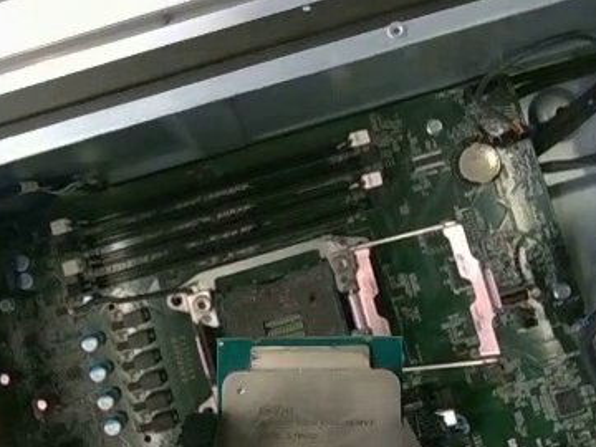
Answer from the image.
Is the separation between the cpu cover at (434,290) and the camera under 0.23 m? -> Nope
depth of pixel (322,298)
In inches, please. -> 13 in
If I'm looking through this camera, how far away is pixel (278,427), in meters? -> 0.16 m
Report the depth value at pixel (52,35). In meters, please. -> 0.35 m
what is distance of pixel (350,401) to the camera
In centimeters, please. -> 16 cm
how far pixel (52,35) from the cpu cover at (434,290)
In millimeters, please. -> 243 mm
